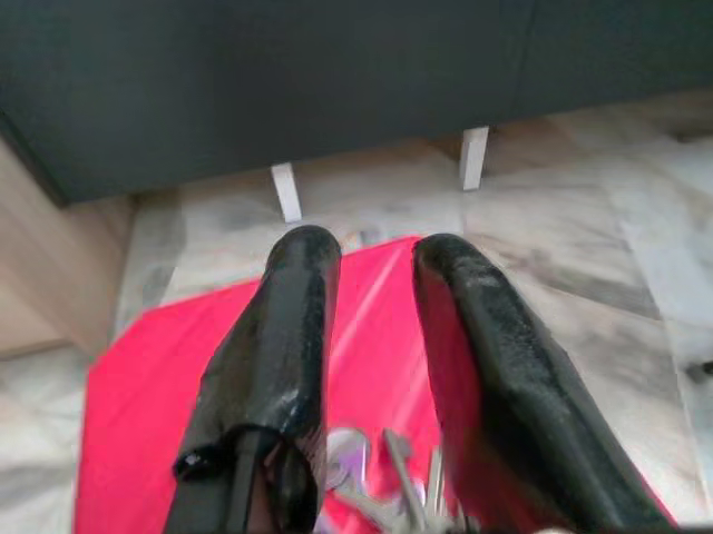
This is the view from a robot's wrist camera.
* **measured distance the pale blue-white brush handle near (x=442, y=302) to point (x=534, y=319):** Not in frame.
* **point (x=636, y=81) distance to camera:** 815 millimetres.
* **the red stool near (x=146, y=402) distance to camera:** 255 millimetres.
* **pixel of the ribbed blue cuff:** Not in the image.
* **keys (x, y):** (x=406, y=476)
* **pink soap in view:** No.
